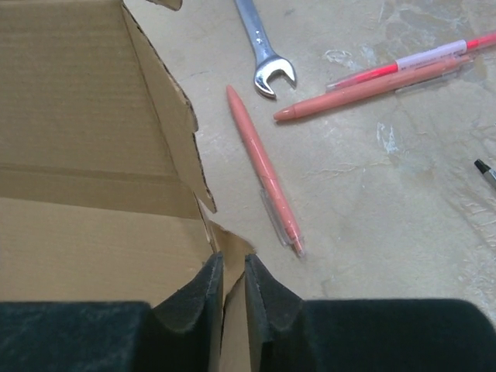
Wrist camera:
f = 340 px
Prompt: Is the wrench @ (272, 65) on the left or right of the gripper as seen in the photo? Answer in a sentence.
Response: Compared with the jaws, the wrench @ (272, 65) is off to the right.

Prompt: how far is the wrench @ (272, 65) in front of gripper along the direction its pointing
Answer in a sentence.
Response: Only counting the approach direction, the wrench @ (272, 65) is forward of the fingertip plane by 178 mm.

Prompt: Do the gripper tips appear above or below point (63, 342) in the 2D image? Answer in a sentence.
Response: In the 2D image, the gripper tips are above point (63, 342).

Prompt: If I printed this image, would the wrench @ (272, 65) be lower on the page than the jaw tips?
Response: No.

